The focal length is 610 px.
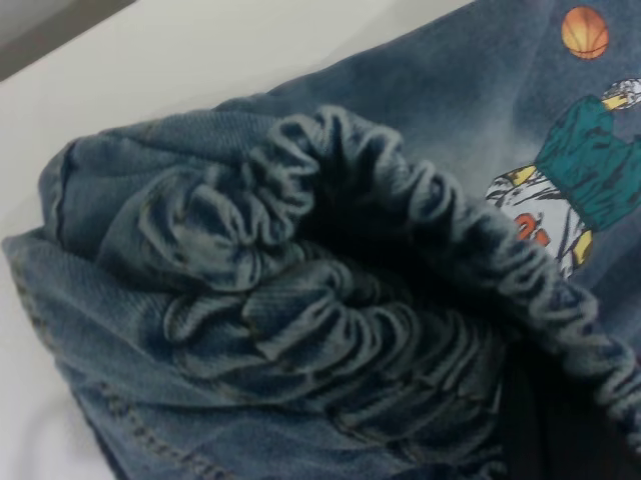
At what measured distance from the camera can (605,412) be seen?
0.099 m

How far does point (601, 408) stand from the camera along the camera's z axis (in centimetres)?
9.9

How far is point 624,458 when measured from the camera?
87 millimetres

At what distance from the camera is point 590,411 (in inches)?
3.89

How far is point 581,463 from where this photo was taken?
84 mm

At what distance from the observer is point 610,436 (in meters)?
0.094

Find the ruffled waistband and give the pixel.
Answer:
[401,200]
